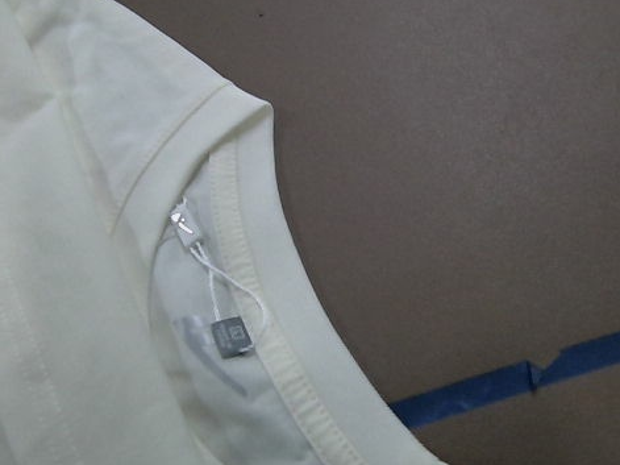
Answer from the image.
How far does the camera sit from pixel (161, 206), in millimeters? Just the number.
256
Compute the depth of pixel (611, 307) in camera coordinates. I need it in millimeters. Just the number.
207
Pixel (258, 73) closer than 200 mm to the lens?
No
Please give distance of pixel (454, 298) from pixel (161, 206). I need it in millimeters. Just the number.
125
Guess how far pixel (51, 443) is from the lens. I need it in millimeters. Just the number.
223
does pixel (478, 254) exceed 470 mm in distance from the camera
No
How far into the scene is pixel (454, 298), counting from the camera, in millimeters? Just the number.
219
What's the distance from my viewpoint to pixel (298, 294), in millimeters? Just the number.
230
